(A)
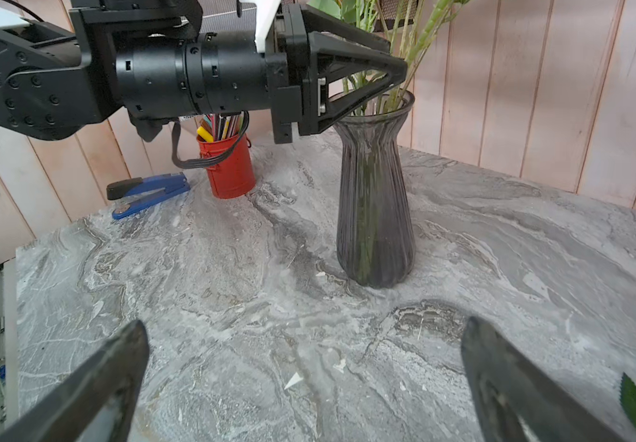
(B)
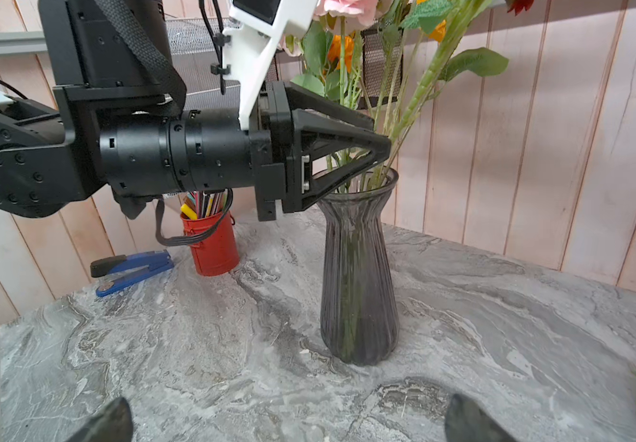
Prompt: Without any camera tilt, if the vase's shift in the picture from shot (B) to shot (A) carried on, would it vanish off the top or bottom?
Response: top

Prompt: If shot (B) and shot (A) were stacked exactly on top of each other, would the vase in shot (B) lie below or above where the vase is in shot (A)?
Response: below

